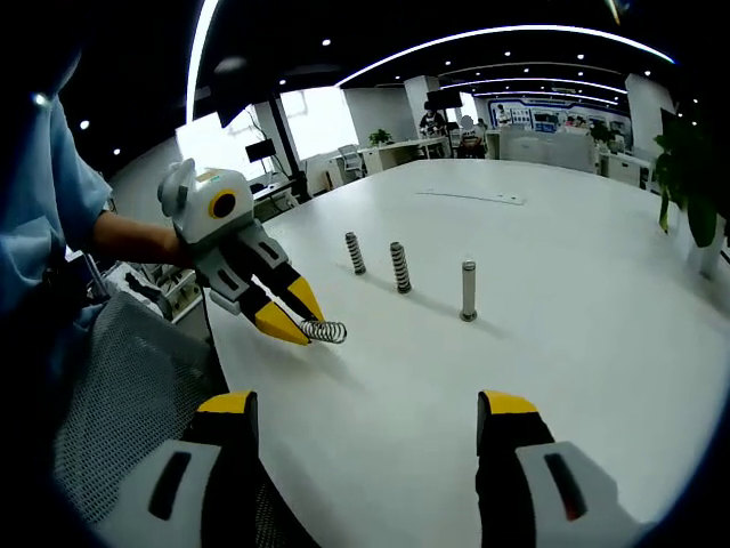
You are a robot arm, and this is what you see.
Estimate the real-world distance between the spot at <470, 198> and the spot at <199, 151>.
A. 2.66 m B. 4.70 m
B
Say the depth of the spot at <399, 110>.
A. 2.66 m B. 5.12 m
B
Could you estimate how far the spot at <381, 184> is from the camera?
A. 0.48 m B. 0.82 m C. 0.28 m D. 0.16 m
B
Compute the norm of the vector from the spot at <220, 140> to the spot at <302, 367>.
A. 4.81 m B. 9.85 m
A
